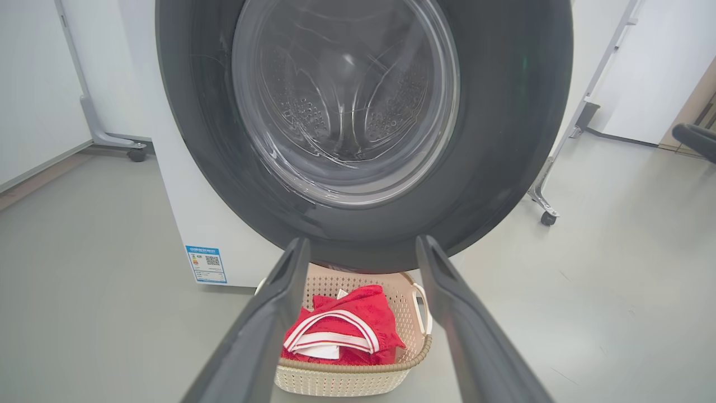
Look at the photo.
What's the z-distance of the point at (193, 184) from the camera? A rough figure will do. 47 centimeters
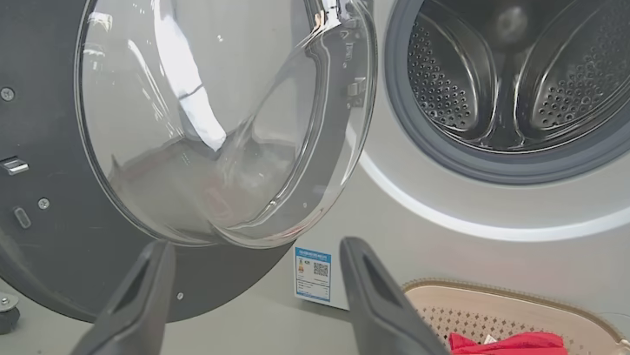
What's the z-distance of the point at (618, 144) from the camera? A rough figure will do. 56 centimeters
